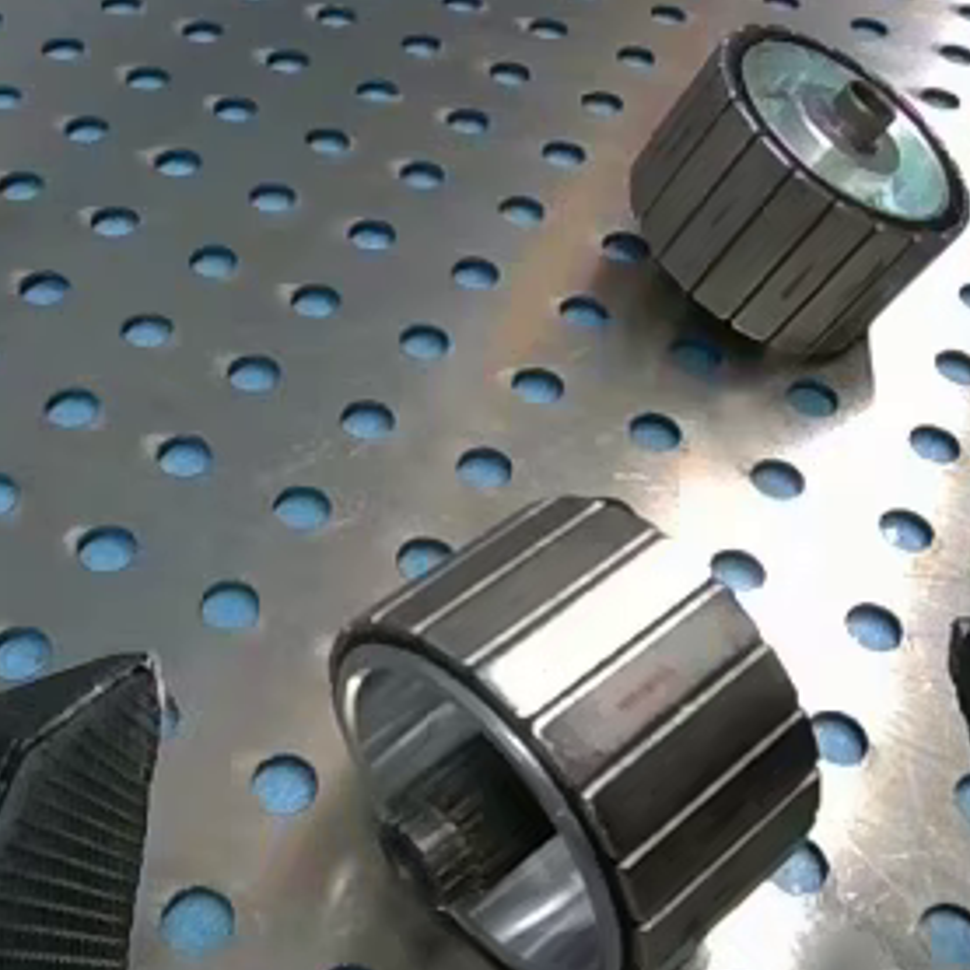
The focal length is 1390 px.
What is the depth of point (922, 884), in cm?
12.6
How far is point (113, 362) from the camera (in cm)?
16.1
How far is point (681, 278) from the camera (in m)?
0.17
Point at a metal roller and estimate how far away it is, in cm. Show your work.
Position in the image: (796, 190)
Edge pixels: (687, 90), (896, 292)
Size in pixels = √((896 − 687)² + (292 − 90)²) = 291 px
True size ≈ 3.4 cm
Depth = focal length × true size / size in pixels = 1390 × 3.4 / 291 = 16.2 cm
